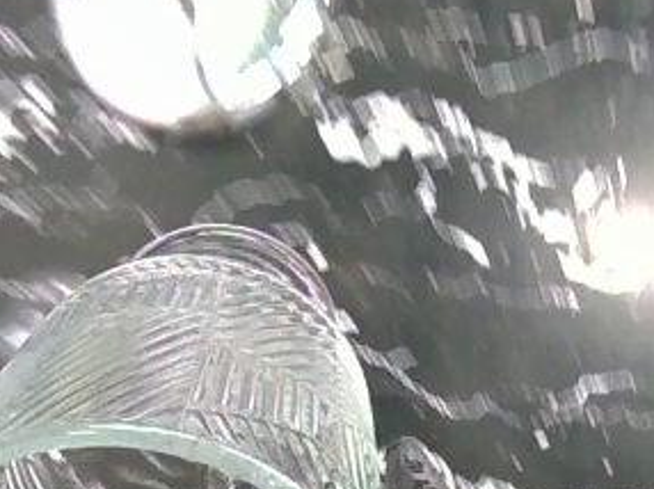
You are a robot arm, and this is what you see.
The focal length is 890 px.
* **the spot at x=90, y=103 range from camera (cm):** 47.3
* **the spot at x=561, y=151 distance to camera (cm):** 39.8
* **the spot at x=399, y=163 depth value (cm):** 41.9
